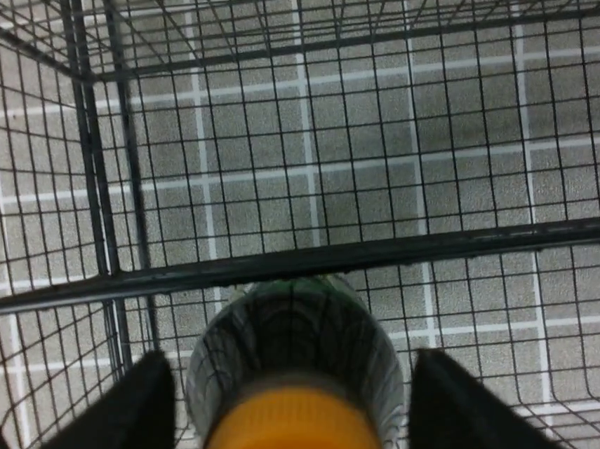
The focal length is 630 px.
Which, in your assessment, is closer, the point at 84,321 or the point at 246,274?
the point at 246,274

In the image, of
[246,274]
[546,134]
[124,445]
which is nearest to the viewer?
[124,445]

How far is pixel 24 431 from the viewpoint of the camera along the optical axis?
0.934 feet

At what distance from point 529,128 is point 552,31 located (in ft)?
0.137

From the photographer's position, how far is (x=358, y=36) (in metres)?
0.273

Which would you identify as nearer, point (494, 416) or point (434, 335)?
point (494, 416)

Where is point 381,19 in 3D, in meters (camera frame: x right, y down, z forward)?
(0.034, -0.086, 0.269)

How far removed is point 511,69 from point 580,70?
0.028 m

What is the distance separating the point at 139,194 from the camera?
0.280 metres

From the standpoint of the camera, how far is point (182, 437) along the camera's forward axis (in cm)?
28.0

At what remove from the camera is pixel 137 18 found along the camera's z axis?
262 mm

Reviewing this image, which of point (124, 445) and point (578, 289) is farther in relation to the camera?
point (578, 289)

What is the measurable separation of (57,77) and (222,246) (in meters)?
0.104

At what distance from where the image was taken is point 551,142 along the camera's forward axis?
0.887 feet

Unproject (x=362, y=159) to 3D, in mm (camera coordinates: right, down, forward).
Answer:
(27, -28, 275)

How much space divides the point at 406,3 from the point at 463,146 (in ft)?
0.210

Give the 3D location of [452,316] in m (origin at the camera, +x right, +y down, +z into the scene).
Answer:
(0.066, 0.040, 0.274)

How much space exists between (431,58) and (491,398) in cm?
20.4

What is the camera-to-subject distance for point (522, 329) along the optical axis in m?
0.274

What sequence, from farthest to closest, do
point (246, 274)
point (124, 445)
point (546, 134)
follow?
1. point (546, 134)
2. point (246, 274)
3. point (124, 445)

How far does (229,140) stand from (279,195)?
0.032 m

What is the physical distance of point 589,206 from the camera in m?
0.270

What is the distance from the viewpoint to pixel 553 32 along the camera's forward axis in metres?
0.272
